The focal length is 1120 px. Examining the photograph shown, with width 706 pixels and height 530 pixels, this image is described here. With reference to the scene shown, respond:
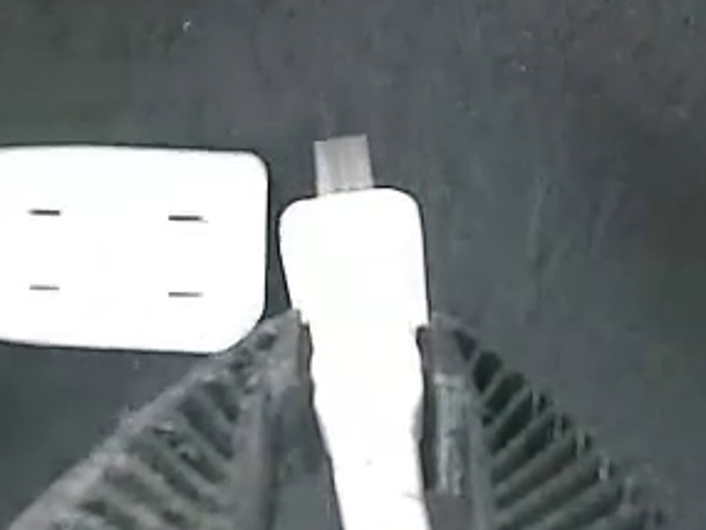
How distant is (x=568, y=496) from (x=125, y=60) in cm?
11.9

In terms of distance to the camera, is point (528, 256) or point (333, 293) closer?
point (333, 293)

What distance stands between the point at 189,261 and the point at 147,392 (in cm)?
2.8

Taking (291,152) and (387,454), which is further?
(291,152)

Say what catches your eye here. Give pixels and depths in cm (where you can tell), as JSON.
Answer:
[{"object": "white rectangular outlet socket", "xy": [95, 246], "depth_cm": 18.3}, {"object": "small white two-prong plug", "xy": [355, 276]}]

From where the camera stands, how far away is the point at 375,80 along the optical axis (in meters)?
0.186

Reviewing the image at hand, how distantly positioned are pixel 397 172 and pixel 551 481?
94mm

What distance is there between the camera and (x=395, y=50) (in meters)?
0.185

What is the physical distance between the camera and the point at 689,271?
0.614ft

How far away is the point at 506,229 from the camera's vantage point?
188 mm

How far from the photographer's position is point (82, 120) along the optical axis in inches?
7.51

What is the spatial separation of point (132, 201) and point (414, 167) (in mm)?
46

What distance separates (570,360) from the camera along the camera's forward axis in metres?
0.191

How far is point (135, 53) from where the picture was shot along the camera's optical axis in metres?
0.188

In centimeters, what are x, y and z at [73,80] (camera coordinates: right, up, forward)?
(-4.6, 3.1, 19.0)

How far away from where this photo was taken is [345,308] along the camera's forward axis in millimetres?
130

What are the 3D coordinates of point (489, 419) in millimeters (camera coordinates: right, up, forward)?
(14, -16, 113)
